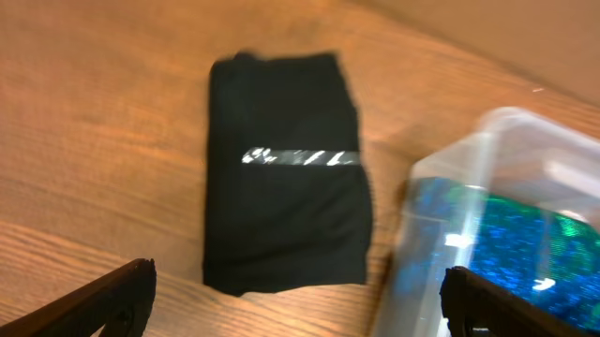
Question: What's the z-distance of pixel (x=114, y=153) from the camera?
Answer: 312 millimetres or so.

Question: From the camera's point of view, is pixel (x=580, y=266) more than 600 millimetres away?
Answer: Nope.

Question: How long would a straight line from pixel (x=141, y=217) to pixel (x=179, y=50) be?
Answer: About 186 millimetres apart.

Question: distance pixel (x=114, y=153) and pixel (x=580, y=266)
Answer: Approximately 506 millimetres.

Question: Judging from the image, how far is pixel (x=209, y=19) from pixel (x=215, y=228)?
Answer: Close to 235 millimetres.

